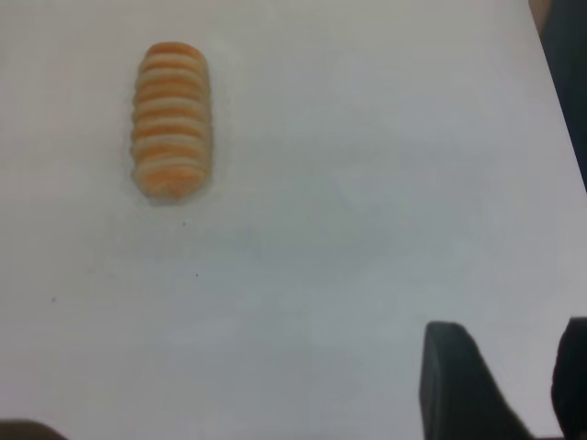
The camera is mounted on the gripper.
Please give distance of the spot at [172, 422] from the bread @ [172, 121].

about 0.225 m

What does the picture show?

A ridged, golden-brown item that looks like bread lies on a pale surface, with black gripper fingers at the lower right.

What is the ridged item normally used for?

eating, if it's real bread

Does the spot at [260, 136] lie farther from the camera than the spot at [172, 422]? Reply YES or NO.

YES

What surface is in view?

a plain whitish tabletop

